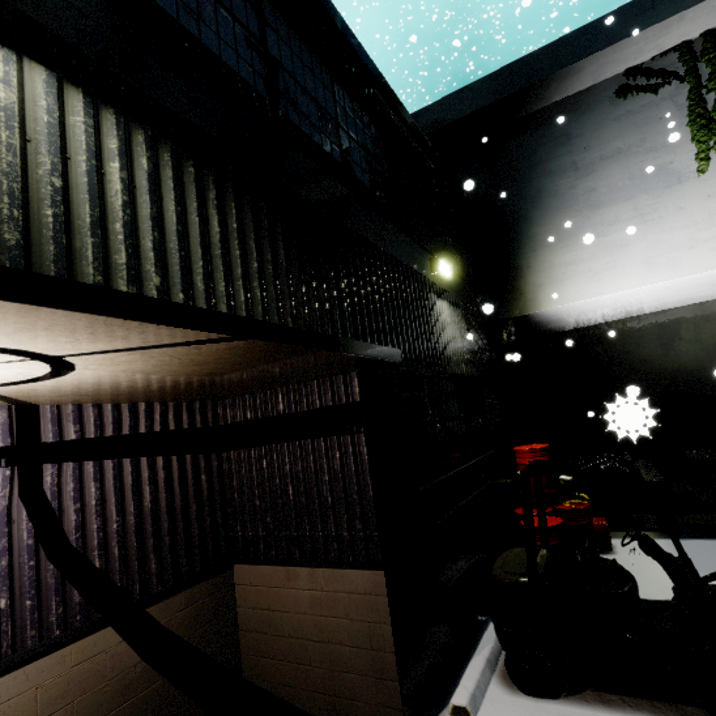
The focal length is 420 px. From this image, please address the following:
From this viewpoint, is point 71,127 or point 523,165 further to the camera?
point 523,165

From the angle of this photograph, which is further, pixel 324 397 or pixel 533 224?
pixel 533 224

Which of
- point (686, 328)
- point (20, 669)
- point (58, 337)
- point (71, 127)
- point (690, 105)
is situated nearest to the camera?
point (58, 337)

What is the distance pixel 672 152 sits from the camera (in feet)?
29.1

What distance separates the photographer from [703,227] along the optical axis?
847 centimetres

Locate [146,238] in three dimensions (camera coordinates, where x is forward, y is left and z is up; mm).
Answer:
(2466, 1187, 671)

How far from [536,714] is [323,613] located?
7.27ft

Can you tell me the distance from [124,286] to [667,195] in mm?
10758

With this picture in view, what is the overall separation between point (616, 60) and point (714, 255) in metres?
4.80

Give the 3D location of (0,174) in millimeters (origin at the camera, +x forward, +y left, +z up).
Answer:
(1923, 1535, 786)

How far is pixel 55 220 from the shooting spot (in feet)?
6.79

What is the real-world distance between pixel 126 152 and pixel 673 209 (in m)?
10.5

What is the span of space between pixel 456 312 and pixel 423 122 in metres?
6.17

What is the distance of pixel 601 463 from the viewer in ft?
14.1

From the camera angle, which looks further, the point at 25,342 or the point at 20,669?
the point at 20,669

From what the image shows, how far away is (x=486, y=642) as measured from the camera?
4789 millimetres

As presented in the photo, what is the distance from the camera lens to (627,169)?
929 centimetres

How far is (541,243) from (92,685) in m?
10.9

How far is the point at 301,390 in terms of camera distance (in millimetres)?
4512

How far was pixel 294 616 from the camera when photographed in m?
4.34

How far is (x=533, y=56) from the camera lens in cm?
960

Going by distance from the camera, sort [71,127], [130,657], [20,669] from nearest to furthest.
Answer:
[71,127] < [20,669] < [130,657]

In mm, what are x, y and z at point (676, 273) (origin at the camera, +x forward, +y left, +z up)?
(8643, -6803, 1781)
